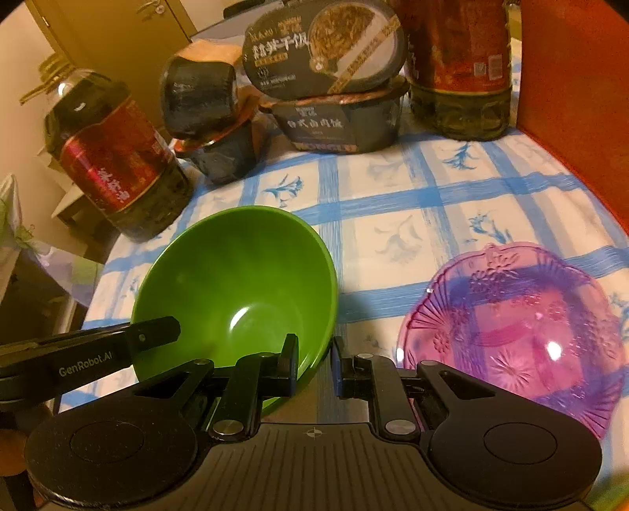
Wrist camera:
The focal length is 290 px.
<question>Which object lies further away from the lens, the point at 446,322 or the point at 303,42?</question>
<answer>Between the point at 446,322 and the point at 303,42, the greater distance from the camera belongs to the point at 303,42.</answer>
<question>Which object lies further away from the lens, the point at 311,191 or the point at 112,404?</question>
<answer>Between the point at 311,191 and the point at 112,404, the greater distance from the camera belongs to the point at 311,191.</answer>
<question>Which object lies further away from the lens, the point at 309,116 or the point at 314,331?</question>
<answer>Between the point at 309,116 and the point at 314,331, the greater distance from the camera belongs to the point at 309,116.</answer>
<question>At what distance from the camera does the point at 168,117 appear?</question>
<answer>The z-distance from the camera to the point at 168,117 is 29.6 cm.</answer>
